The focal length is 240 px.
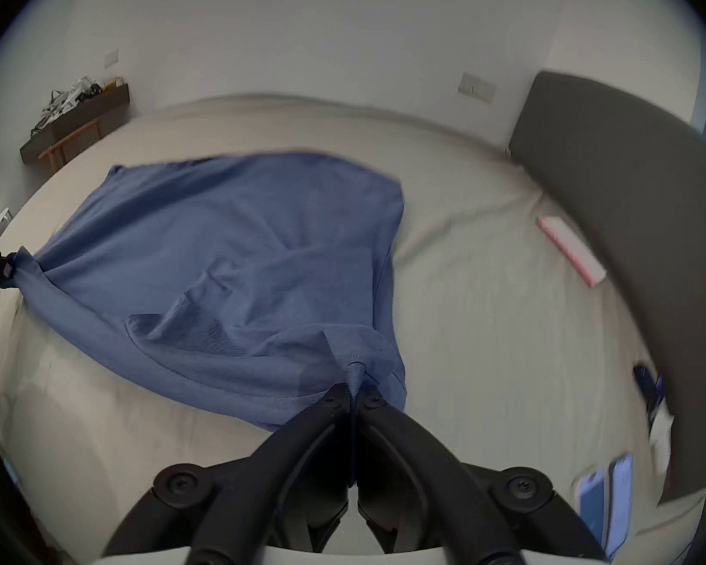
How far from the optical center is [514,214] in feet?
1.498

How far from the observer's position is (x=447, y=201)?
42.5 cm

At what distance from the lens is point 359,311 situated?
0.726 ft

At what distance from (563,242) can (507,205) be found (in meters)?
0.168

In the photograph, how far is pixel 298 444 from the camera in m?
0.062

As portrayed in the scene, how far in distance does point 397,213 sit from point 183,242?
291 mm

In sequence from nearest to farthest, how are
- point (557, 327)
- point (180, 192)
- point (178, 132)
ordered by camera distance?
point (557, 327) < point (180, 192) < point (178, 132)

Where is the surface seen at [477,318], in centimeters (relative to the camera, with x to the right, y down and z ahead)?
(14.4, 4.2, 25.6)

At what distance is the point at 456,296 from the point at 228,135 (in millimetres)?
668

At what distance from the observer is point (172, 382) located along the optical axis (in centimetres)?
14.3

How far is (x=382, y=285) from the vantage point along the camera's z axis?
10.25 inches

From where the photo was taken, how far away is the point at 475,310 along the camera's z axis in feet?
0.864

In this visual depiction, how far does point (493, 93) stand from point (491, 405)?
128.2 centimetres

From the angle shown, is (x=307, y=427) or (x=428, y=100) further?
(x=428, y=100)

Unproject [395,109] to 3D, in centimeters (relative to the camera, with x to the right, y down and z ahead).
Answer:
(19.5, -81.3, 94.5)

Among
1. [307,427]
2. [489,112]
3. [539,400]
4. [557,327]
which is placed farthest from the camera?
[489,112]

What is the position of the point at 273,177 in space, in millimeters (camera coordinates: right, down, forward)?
(-127, -166, 352)

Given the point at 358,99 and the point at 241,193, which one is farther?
the point at 358,99

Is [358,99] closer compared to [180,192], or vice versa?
[180,192]

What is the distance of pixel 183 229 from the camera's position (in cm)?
26.1

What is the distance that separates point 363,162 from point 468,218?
0.244 metres

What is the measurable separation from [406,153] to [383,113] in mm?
530

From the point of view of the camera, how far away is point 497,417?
0.182 meters
